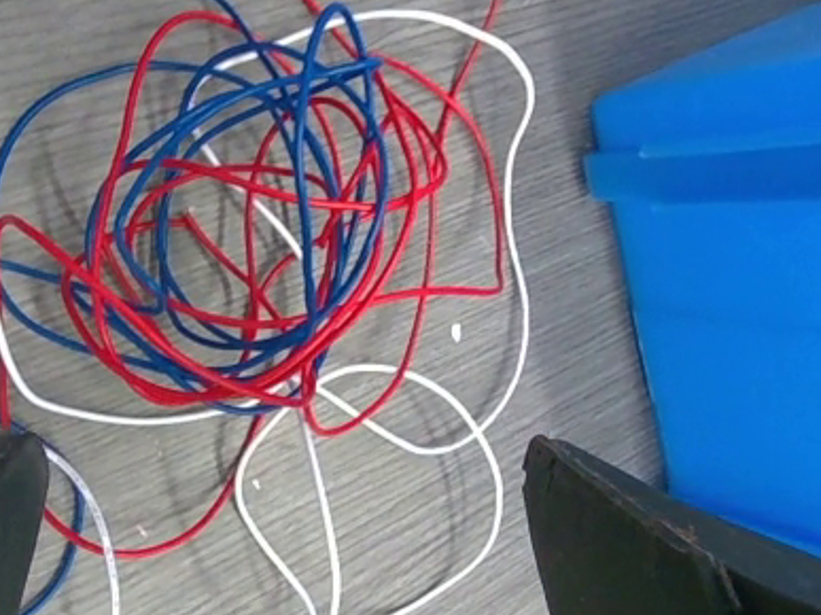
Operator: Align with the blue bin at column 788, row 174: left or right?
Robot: right
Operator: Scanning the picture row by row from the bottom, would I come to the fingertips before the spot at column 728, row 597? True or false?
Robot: false
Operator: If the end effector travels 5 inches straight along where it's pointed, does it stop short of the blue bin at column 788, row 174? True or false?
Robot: false
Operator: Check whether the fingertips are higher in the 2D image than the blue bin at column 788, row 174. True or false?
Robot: false
